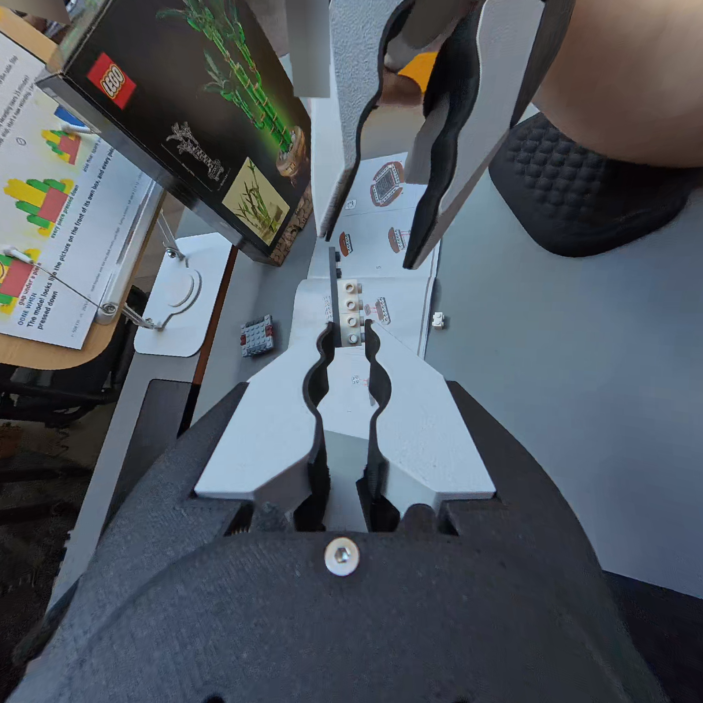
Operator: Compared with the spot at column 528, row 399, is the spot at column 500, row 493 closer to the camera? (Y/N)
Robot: Y
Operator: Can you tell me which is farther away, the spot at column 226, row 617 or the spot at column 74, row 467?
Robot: the spot at column 74, row 467
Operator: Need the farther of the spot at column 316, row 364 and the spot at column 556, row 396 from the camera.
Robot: the spot at column 556, row 396
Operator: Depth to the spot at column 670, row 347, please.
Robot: 244 mm
